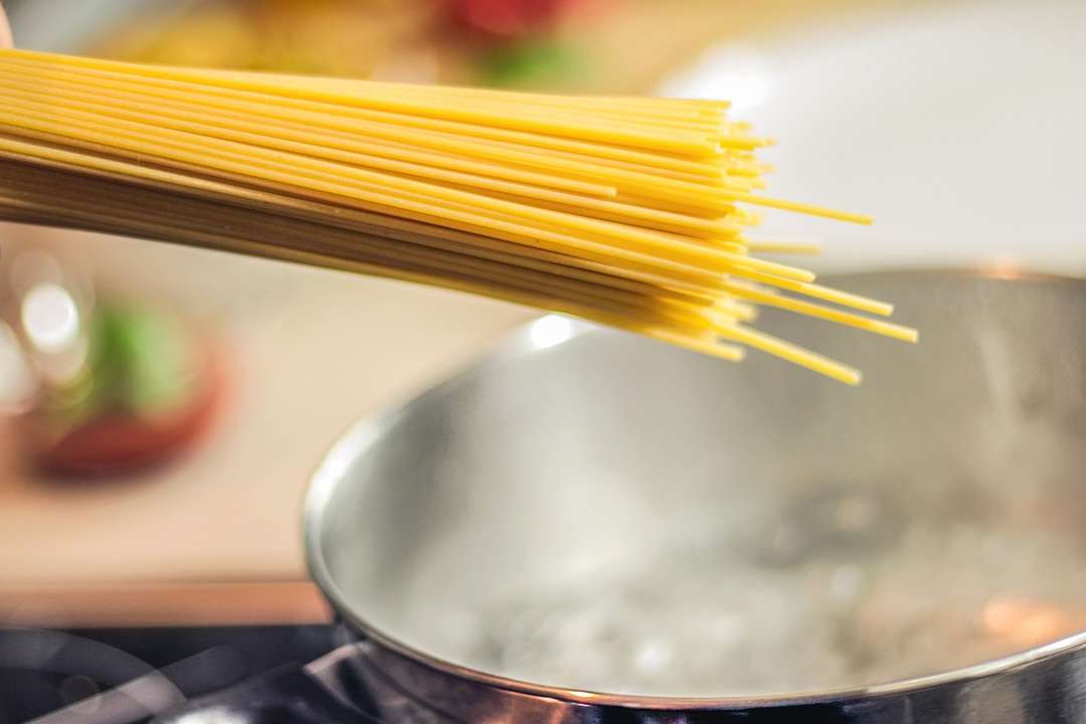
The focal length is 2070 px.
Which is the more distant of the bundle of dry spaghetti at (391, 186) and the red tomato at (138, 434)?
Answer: The red tomato.
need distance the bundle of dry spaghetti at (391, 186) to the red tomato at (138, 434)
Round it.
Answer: My estimate is 38 centimetres.
